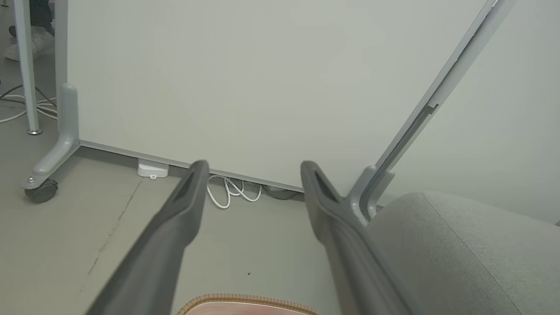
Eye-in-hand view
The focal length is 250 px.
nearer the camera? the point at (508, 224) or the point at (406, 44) the point at (508, 224)
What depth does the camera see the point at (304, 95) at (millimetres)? ~699 millimeters
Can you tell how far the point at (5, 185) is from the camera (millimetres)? ~554 millimeters
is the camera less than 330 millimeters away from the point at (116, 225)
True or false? false
